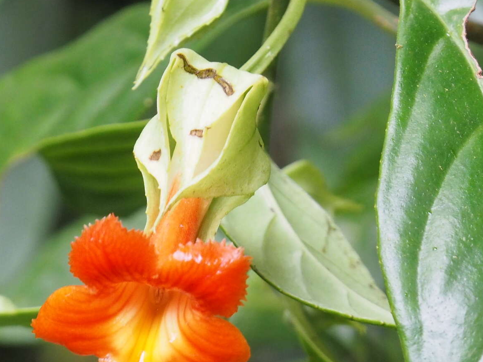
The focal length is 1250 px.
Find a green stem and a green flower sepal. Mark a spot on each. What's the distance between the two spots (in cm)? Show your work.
Green stem: pixel (289, 13), depth: about 18.8 cm
Green flower sepal: pixel (203, 139), depth: about 17.6 cm
Gap across the image: about 2.4 cm
Depth gap = 18.8 - 17.6 = 1.2 cm
Distance = sqrt(gap across the image^2 + depth gap^2) = sqrt(2.4^2 + 1.2^2) = 2.7 cm
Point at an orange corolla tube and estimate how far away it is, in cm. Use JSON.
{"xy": [145, 334], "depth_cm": 17.9}
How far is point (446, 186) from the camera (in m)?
0.176
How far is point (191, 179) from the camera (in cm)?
17.4
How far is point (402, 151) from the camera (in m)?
0.175
